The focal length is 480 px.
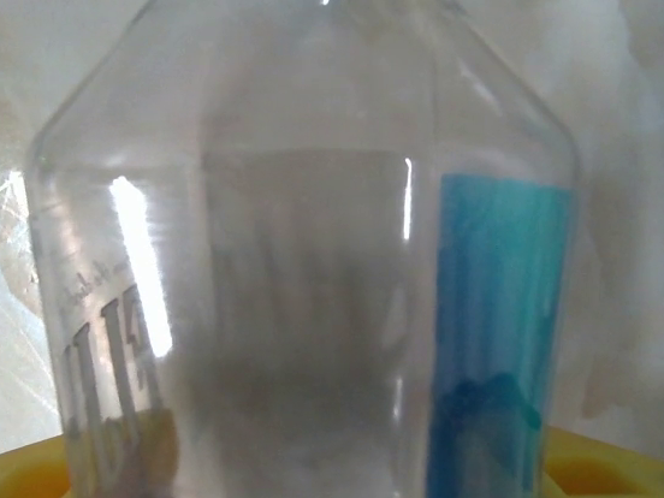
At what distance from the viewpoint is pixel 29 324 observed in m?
0.095

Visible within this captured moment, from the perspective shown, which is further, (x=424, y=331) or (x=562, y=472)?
(x=424, y=331)

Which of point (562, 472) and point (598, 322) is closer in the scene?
point (562, 472)

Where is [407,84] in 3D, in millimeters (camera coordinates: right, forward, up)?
(14, 87, 30)

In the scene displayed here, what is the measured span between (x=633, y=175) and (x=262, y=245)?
7.0 cm

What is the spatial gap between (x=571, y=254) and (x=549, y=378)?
2.6cm

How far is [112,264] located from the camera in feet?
0.285

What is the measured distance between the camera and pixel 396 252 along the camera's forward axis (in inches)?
3.57

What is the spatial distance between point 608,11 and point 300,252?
0.068 meters

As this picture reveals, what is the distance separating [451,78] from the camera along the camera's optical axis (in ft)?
0.283

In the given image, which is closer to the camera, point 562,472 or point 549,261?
point 562,472

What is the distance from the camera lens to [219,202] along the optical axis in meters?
0.087

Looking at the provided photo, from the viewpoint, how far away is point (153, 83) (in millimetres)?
85

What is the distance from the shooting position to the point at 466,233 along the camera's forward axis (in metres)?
0.091

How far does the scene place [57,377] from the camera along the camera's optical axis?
0.097 m

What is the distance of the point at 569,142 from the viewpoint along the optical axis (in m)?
0.088

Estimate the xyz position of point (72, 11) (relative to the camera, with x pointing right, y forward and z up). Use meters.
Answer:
(-0.046, 0.082, 0.042)

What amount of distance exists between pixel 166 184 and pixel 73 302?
3.1 centimetres

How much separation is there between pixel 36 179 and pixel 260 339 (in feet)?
0.174

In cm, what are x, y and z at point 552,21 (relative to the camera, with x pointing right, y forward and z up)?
(3.8, 8.4, 4.0)
